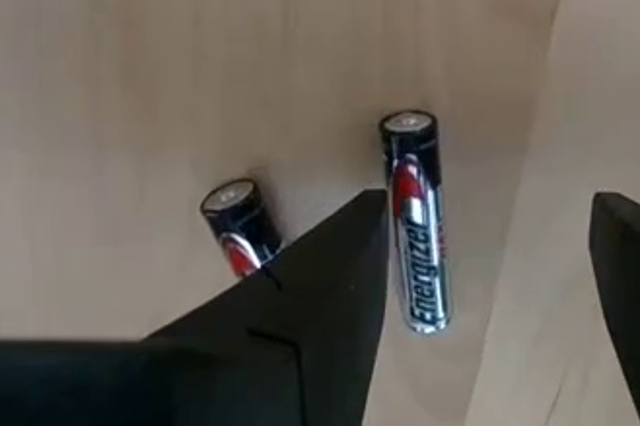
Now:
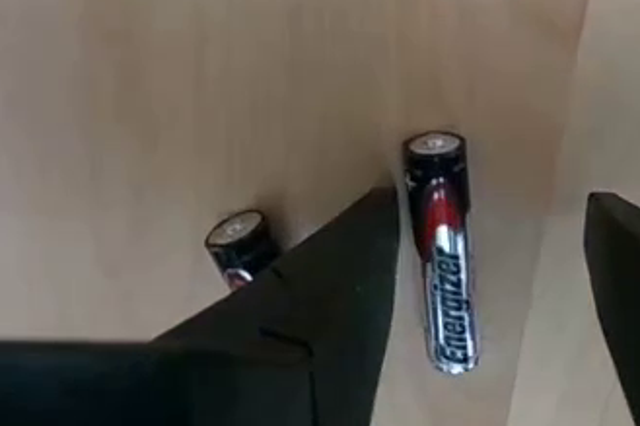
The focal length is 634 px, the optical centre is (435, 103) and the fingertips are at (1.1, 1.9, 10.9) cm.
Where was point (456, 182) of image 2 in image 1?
[426, 159]
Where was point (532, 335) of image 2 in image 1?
[502, 300]
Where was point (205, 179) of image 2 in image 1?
[201, 151]
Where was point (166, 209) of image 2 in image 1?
[165, 177]
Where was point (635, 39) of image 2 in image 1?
[602, 30]
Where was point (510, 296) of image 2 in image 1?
[480, 263]
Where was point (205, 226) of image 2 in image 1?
[200, 193]
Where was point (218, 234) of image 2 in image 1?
[213, 200]
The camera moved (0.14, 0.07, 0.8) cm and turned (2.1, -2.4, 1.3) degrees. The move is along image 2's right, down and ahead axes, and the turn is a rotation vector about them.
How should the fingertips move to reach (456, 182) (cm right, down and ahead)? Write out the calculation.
Match in image 1: (426, 159)
Lens distortion: small
With the camera's turn undone = (426, 159) rotated by (-2.1, 2.4, -1.3) degrees = (454, 182)
Shift in x = 454 - 456 = -2 px, too small to triangulate
Depth by eye ~ 10.1 cm
Right of the camera = (x - centre x) * depth / focal length = (456 - 435) * 10.1 / 634 = 0.3 cm
Down from the camera = (y - centre y) * depth / focal length = (182 - 103) * 10.1 / 634 = 1.3 cm
From the fingertips = (right, down, depth) - fingertips = (0.3, 1.3, 10.1) - (1.1, 1.9, 10.9) = (-0.8, -0.6, -0.8) cm
Between the fingers? yes
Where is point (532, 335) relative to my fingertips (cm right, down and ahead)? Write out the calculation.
Match in image 1: (502, 300)
Lens distortion: small, but the parallax is too slight for a reliable depth
Depth by eye ~ 12.0 cm
Right of the camera = (x - centre x) * depth / focal length = (532 - 435) * 12.0 / 634 = 1.8 cm
Down from the camera = (y - centre y) * depth / focal length = (335 - 103) * 12.0 / 634 = 4.4 cm
From the fingertips = (right, down, depth) - fingertips = (1.8, 4.4, 12.0) - (1.1, 1.9, 10.9) = (0.7, 2.5, 1.1) cm
Between the fingers? no
